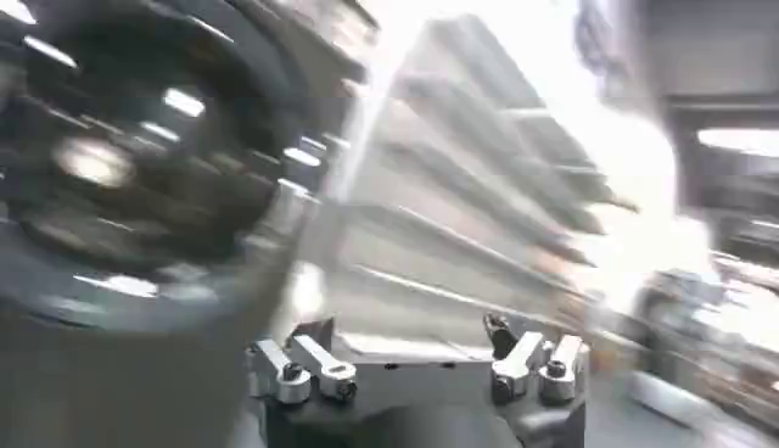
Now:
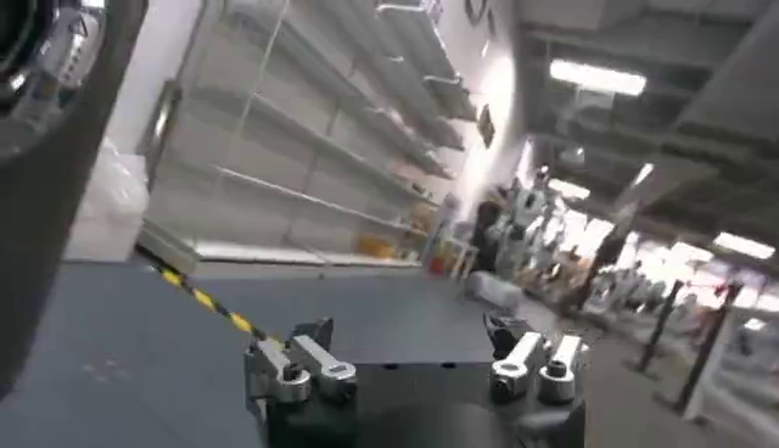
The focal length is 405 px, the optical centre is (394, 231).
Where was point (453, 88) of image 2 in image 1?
[590, 174]
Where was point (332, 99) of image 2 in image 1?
[469, 201]
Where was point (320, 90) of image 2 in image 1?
[458, 195]
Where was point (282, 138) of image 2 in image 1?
[425, 240]
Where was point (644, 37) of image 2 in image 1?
out of view
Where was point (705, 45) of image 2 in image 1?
out of view
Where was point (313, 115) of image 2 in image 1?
[452, 217]
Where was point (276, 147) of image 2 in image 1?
[420, 249]
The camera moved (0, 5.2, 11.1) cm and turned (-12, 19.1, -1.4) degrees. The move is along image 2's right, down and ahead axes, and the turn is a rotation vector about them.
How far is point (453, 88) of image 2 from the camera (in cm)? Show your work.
Same point in image 1: (590, 174)
Lens distortion: small
With the camera's turn undone = (590, 174) rotated by (12, -19.1, 1.4) degrees = (449, 96)
Parallax in y = 96 − 88 = 8 px, too small to triangulate
Estimated depth ≈ 315.6 cm
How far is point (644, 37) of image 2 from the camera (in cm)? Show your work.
Same point in image 1: out of view, so can't triangulate
Estimated depth ≈ 406.0 cm
